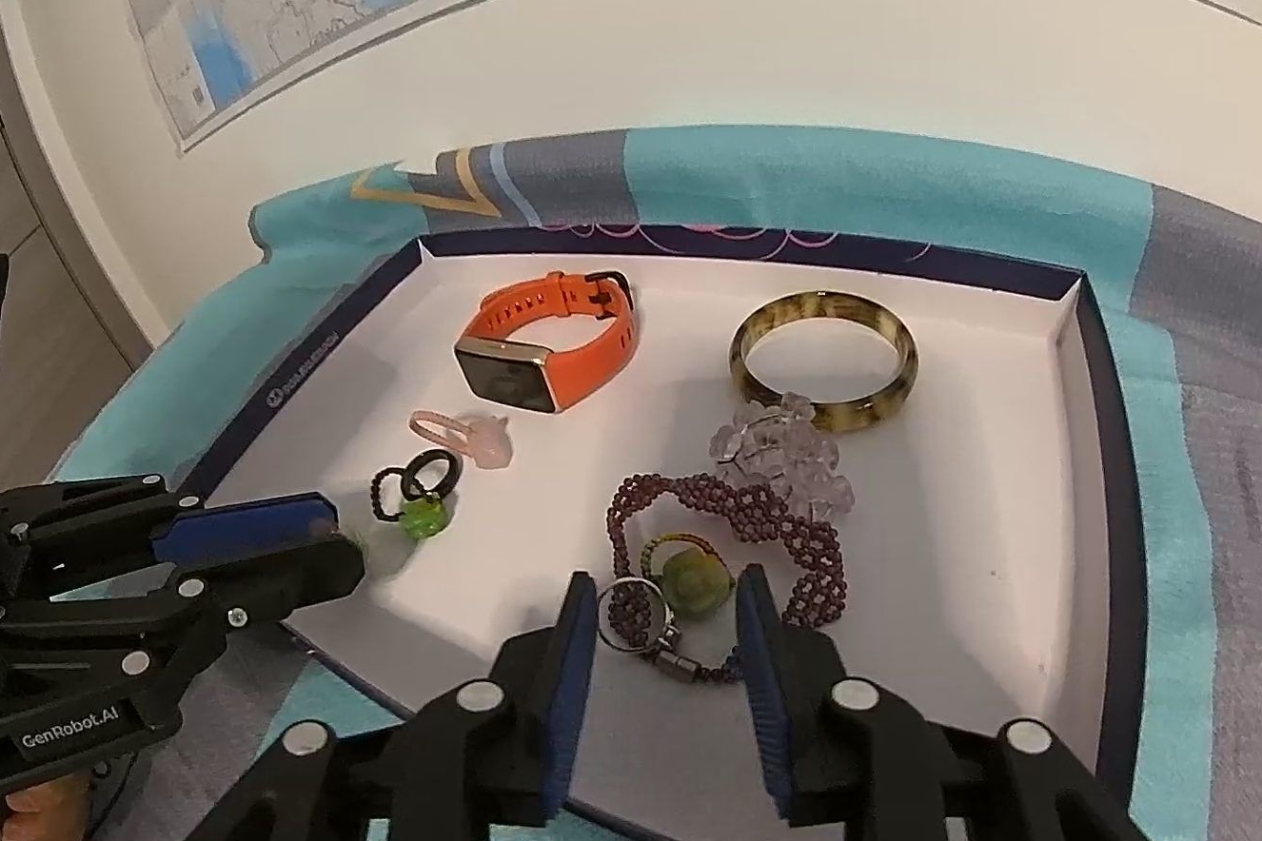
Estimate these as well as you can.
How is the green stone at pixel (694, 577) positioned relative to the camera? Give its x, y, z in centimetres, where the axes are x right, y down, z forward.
(0.7, 3.2, 13.5)
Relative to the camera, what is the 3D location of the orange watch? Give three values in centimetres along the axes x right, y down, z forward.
(-4.7, -2.2, 18.8)
